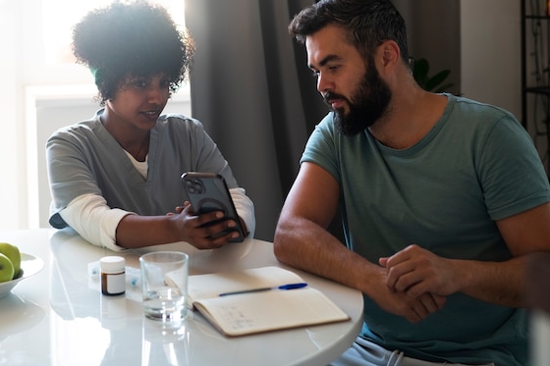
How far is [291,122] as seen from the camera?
2.80 meters

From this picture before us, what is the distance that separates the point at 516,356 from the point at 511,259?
0.62 feet

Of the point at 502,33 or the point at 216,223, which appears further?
the point at 502,33

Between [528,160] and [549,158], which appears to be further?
[549,158]

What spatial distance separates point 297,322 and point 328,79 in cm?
68

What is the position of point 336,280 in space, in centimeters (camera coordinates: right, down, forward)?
(11, 18, 142)

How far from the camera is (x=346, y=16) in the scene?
167 centimetres

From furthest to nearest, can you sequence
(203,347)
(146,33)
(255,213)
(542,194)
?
1. (255,213)
2. (146,33)
3. (542,194)
4. (203,347)

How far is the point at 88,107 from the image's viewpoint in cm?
281

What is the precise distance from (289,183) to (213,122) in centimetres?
38

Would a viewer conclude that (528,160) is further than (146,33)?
No

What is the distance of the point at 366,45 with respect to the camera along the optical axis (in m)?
1.68

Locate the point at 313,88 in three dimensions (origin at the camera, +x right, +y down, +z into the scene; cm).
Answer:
(14, -34, 284)

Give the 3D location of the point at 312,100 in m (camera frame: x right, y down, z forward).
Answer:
(0.14, -0.30, 2.85)

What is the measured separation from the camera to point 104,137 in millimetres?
1864

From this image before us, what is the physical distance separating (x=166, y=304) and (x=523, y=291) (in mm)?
646

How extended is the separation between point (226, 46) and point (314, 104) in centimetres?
40

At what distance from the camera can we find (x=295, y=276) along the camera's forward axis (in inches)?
55.6

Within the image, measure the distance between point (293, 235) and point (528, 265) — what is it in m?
1.18

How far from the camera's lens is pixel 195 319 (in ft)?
4.02

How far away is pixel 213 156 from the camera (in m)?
1.99

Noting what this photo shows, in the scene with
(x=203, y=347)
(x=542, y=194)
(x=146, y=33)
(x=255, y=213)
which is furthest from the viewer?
(x=255, y=213)

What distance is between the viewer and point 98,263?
1.48 meters
